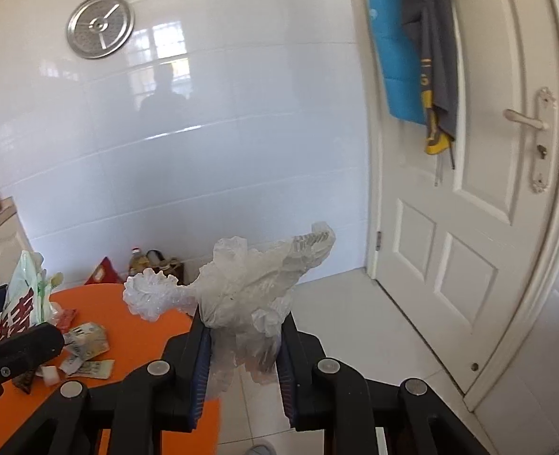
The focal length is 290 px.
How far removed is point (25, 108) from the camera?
783 mm

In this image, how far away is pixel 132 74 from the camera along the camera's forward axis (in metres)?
0.894

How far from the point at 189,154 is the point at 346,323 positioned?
98.4 centimetres

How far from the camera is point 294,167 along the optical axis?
48.73 inches

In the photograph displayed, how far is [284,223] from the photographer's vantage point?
1337 millimetres

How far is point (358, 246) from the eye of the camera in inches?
59.73

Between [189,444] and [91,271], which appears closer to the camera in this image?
[189,444]

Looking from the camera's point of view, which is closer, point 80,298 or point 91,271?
point 80,298

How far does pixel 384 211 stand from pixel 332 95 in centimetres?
56.2

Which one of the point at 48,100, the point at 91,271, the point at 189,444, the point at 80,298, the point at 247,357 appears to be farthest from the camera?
the point at 91,271

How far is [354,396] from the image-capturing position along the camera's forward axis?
0.064 meters

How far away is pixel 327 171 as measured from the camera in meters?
1.287

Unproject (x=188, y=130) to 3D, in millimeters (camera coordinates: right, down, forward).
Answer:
(-342, -380, 1051)

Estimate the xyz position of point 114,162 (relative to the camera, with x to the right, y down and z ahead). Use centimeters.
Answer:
(-64.7, -26.7, 101.3)

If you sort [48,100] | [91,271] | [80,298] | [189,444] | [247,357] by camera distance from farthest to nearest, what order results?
[91,271] → [48,100] → [80,298] → [189,444] → [247,357]

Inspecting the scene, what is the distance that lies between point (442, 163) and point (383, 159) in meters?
0.366

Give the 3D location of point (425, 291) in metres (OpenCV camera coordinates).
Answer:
(0.598, 0.247, 1.063)

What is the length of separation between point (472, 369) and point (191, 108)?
141.1 centimetres

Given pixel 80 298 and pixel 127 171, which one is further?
pixel 127 171

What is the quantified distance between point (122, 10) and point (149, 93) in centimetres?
38.1

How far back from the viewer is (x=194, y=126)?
1052 millimetres

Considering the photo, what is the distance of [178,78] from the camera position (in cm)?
95.4

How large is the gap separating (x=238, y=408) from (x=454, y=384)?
832 mm
